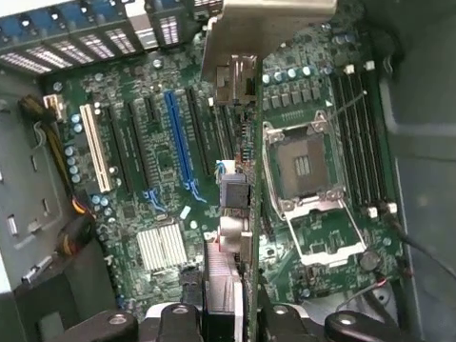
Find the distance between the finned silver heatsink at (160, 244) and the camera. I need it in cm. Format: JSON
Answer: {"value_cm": 38.0}
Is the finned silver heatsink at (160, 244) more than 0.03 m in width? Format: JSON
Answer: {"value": true}
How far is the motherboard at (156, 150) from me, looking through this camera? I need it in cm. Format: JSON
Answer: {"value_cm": 37.6}
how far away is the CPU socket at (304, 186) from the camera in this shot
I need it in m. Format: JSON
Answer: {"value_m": 0.382}
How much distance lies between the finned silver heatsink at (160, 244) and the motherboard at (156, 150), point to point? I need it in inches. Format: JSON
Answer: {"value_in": 3.7}
